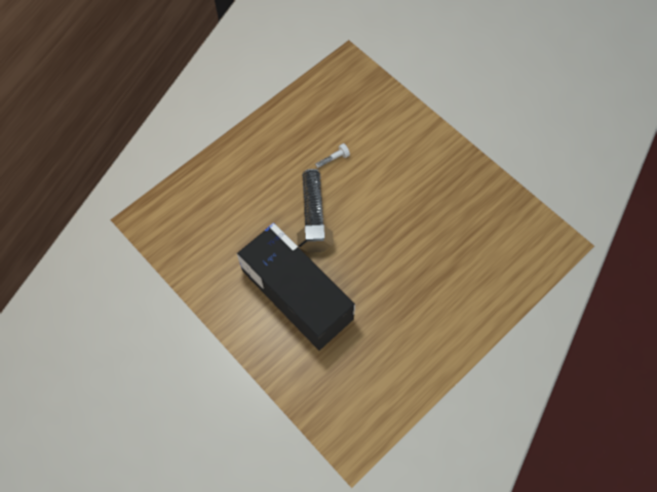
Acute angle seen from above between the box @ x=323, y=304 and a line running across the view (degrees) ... 47 degrees
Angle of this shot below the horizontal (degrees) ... 66 degrees
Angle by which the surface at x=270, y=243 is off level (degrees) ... 0 degrees
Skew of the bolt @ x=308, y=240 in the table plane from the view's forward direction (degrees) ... 3 degrees
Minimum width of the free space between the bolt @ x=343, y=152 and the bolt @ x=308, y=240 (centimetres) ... 1.1 centimeters
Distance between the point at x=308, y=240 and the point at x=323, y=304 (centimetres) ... 7.6 centimeters
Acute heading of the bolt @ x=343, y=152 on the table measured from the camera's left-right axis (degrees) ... 32 degrees
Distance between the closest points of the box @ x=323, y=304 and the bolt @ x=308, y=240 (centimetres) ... 0.9 centimeters
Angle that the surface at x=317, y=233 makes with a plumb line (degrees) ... 89 degrees
